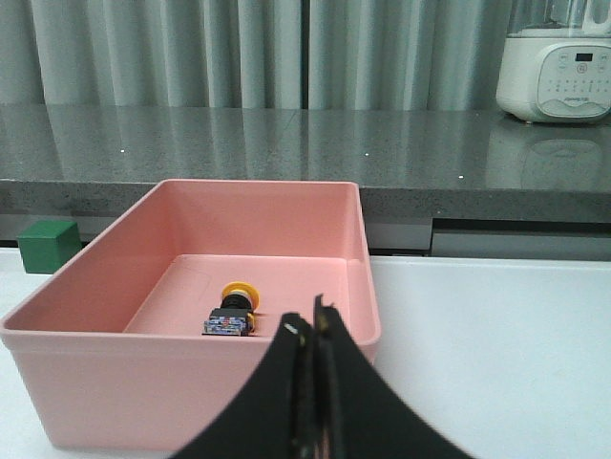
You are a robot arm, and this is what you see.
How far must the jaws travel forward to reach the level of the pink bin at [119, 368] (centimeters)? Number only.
14.5
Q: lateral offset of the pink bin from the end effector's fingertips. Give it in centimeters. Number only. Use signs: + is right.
-11.8
